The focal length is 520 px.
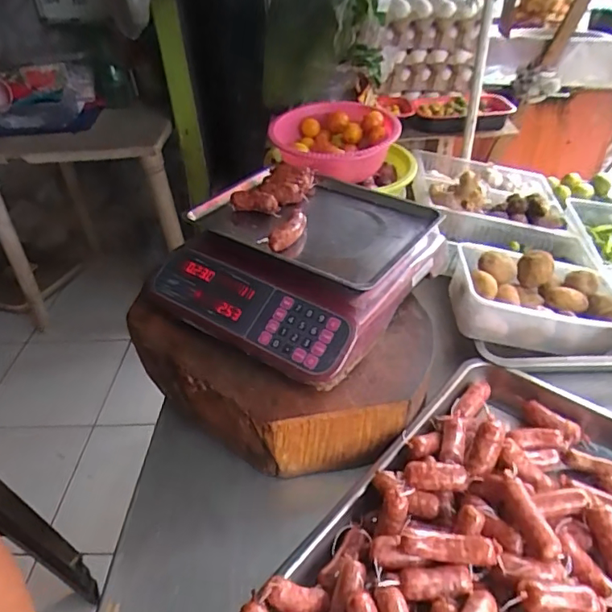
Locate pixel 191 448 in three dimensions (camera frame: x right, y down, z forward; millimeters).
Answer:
(-154, 192, 691)

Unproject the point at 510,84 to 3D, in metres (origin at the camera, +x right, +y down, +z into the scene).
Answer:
(0.593, -0.642, 1.493)

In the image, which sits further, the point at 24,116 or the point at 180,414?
the point at 24,116

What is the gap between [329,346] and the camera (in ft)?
2.04

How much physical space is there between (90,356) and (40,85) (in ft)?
3.14

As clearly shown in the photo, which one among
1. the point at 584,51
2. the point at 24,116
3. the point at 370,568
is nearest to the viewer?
the point at 370,568

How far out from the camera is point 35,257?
227.1cm

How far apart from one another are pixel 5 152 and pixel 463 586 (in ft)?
5.29

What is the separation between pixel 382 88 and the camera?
1.18 metres

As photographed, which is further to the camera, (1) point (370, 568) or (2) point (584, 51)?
(2) point (584, 51)

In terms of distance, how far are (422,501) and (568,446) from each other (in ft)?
0.70

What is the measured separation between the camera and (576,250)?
0.95 meters

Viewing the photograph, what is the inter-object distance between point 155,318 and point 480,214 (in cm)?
58.9

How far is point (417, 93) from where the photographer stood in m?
1.24

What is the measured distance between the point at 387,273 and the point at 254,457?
28.6cm

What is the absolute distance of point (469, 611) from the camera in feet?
1.52

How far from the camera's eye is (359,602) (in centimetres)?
47.7

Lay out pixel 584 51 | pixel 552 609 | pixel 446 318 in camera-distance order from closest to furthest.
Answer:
pixel 552 609 < pixel 446 318 < pixel 584 51

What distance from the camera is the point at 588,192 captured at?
3.527 feet

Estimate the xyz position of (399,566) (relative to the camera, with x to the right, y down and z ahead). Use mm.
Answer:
(93, 259, 513)

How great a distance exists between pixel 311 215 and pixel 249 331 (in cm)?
22.7

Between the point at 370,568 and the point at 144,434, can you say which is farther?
the point at 144,434

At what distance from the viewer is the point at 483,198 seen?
0.95 metres
